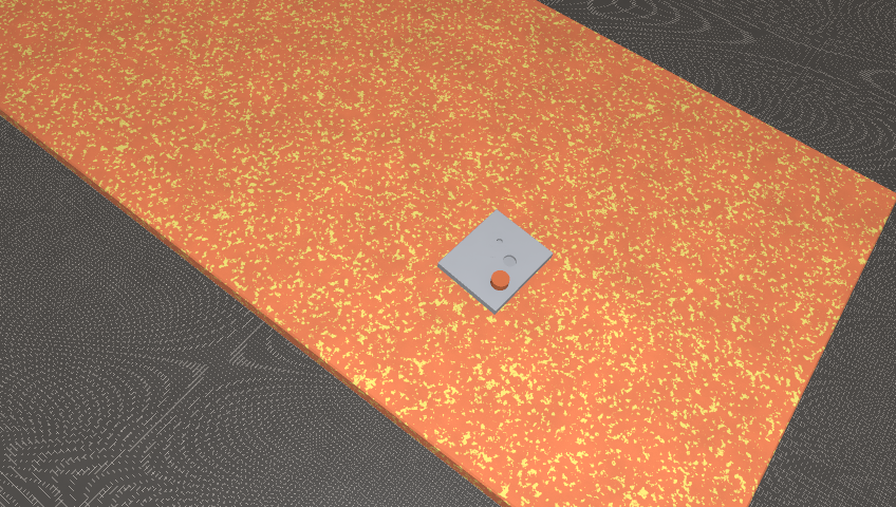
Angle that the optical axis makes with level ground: 60 deg
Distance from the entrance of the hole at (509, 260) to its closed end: 3 mm
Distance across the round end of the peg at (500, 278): 19 mm
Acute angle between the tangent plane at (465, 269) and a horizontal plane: 0 deg
